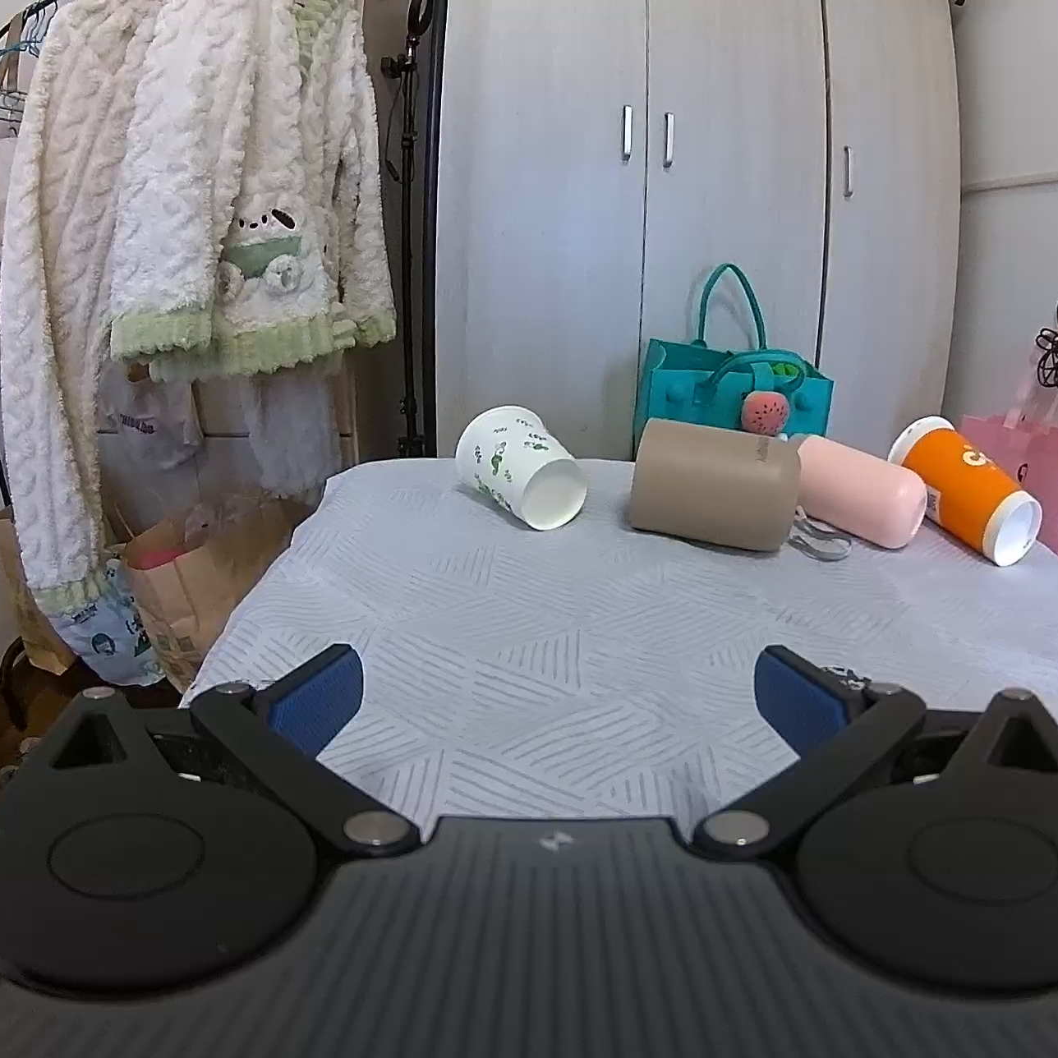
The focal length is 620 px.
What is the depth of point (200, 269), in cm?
50.6
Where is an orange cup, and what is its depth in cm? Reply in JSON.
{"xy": [976, 502], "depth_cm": 39.0}
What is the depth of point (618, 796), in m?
0.193
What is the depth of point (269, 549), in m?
1.001
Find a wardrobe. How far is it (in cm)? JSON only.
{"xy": [624, 146], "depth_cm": 88.9}
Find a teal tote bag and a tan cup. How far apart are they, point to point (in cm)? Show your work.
Teal tote bag: pixel (688, 384), depth ≈ 84.9 cm
Tan cup: pixel (706, 484), depth ≈ 37.1 cm
Offset in the image plane ≈ 19.0 cm
Depth offset = 84.9 - 37.1 = 47.8 cm
Straight-line distance = sqrt(offset in the image plane^2 + depth offset^2) = sqrt(19.0^2 + 47.8^2) = 51.4 cm
